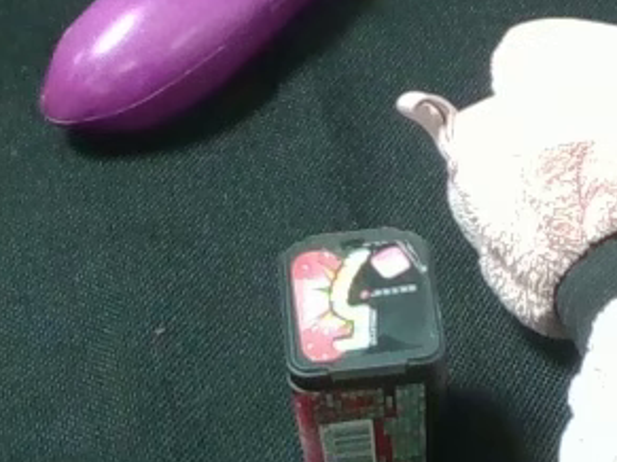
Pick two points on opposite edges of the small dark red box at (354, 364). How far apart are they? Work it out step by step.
Physical size ~ 4.0 cm
Edge pixels: (290, 371), (444, 355)
Size in the image = sqrt((444 - 290)**2 + (371 - 355)**2) = 155 px
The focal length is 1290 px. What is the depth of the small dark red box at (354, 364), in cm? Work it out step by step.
Depth = focal length * physical size / size in the image = 1290 * 4.0 / 155 = 33.3 cm
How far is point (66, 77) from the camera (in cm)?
46.0
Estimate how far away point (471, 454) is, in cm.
40.3
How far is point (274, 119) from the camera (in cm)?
48.0
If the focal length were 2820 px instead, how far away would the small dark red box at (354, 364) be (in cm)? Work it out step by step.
Depth = focal length * physical size / size in the image = 2820 * 4.0 / 155 = 72.8 cm
